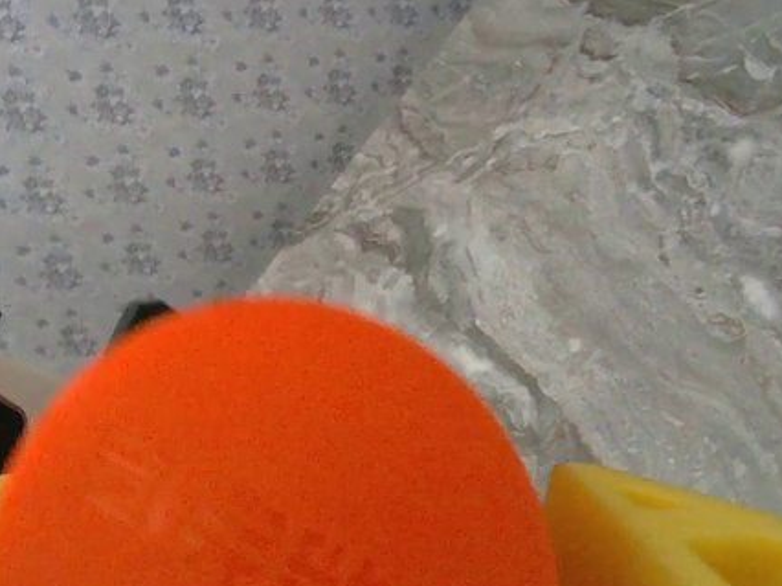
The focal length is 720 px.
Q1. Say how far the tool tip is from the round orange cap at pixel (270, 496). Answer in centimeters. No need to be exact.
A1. approximately 3 cm

